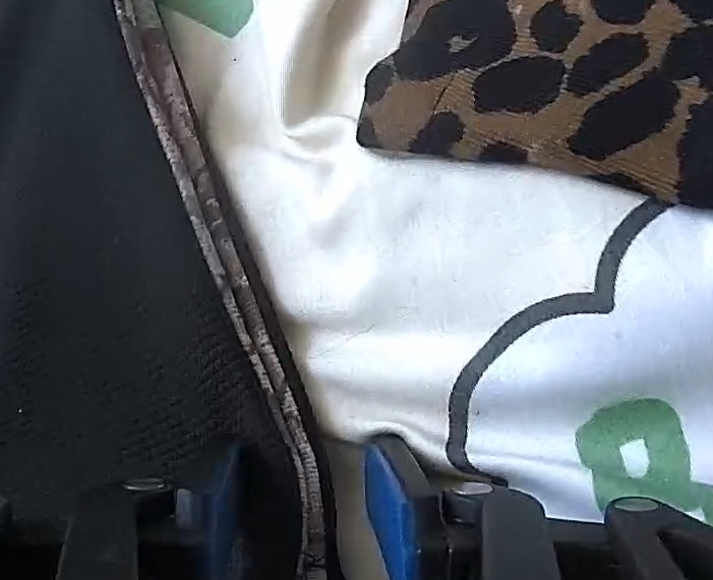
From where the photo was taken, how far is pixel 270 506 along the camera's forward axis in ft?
0.455

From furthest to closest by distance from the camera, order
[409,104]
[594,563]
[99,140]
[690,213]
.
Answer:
1. [99,140]
2. [409,104]
3. [690,213]
4. [594,563]

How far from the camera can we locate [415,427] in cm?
15.4

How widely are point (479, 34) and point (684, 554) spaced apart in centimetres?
11.6

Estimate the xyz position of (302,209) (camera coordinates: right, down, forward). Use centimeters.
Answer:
(-1.2, -1.8, 17.0)

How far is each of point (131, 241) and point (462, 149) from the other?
7.6 cm

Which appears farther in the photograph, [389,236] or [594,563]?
[389,236]

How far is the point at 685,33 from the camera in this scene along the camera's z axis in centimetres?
12.4

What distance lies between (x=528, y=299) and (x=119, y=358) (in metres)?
0.087

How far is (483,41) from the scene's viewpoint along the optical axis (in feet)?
0.506

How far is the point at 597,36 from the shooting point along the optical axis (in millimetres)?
138

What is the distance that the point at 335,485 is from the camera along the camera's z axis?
145 mm

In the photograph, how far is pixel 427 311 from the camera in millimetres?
155

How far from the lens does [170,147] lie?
0.170 m

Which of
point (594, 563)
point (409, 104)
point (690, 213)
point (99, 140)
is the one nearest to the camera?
point (594, 563)

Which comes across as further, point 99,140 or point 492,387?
point 99,140

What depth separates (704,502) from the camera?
0.430 ft

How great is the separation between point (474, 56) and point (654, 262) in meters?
0.057

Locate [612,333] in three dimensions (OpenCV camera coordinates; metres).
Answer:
(0.048, 0.008, 0.136)

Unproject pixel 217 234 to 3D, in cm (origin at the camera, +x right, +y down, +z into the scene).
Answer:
(-3.0, -1.2, 16.3)

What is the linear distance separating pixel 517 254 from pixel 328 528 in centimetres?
6.4

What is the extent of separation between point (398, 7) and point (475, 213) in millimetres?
63

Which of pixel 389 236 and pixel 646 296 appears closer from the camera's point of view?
pixel 646 296
